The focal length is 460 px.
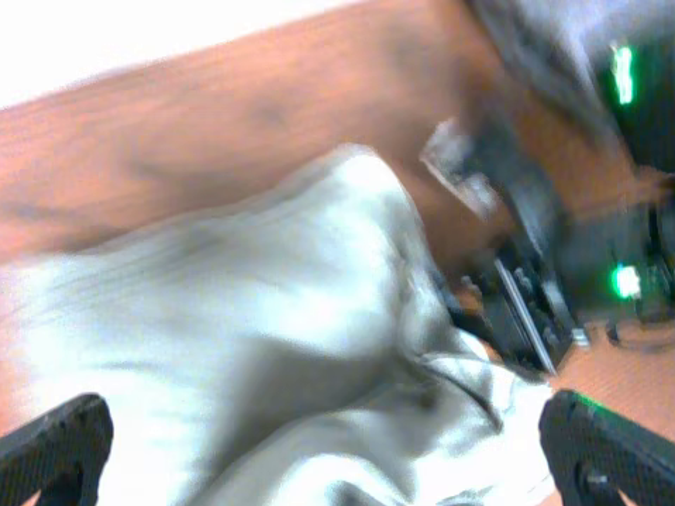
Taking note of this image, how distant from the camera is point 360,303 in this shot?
1.023 feet

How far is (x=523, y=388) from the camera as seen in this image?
27.8 centimetres

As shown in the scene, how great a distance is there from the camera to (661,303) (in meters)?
0.217

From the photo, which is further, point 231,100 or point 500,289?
point 231,100

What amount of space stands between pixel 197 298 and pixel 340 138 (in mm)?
184

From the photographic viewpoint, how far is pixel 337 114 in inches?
15.84

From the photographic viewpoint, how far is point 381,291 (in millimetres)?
318

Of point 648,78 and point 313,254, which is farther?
point 313,254

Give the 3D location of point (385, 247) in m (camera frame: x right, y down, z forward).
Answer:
(0.034, -0.004, 0.329)

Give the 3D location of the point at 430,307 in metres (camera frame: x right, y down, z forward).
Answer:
(0.063, 0.038, 0.315)

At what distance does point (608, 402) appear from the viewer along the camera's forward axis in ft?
1.104

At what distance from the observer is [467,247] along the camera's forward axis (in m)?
0.370

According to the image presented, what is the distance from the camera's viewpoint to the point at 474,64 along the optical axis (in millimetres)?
440

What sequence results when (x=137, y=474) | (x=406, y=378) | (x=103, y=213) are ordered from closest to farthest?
1. (x=137, y=474)
2. (x=406, y=378)
3. (x=103, y=213)

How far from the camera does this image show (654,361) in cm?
35.2

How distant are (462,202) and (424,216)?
3.6cm

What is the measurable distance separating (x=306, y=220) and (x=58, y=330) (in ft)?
0.596

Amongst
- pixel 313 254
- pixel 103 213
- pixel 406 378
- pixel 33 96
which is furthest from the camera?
pixel 33 96

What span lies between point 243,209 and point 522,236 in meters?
0.207

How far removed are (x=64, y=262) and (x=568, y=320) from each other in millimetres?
330

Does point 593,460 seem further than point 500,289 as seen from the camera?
No

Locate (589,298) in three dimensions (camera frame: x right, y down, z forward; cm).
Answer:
(12.9, 2.3, 23.6)

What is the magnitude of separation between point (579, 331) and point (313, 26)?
35.5 centimetres
